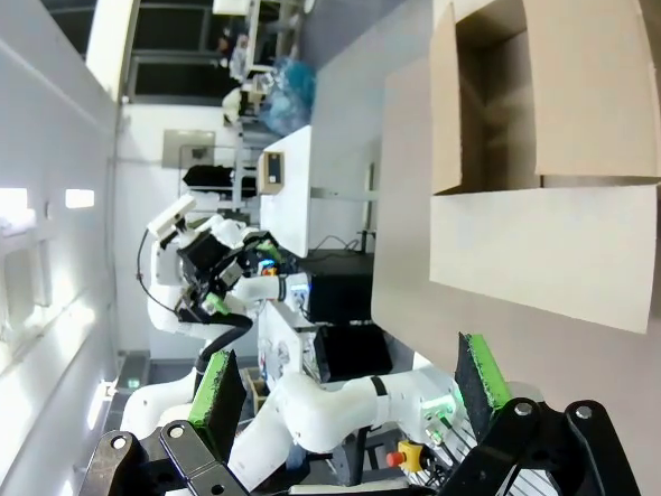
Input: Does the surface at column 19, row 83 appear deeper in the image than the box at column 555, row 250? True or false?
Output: True.
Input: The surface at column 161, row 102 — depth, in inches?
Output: 221.8 in.
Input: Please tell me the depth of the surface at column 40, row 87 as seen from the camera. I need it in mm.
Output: 2474 mm.
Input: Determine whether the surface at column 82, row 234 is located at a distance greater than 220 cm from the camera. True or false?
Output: True.
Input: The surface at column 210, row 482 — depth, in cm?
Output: 8.0 cm.
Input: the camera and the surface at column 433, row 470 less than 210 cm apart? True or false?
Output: True.
